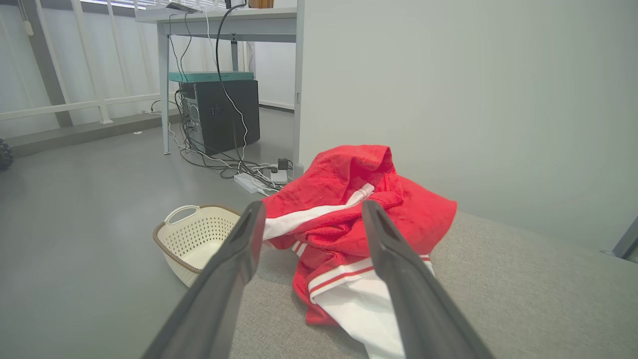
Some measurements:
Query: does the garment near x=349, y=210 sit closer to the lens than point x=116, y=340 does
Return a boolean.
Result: true
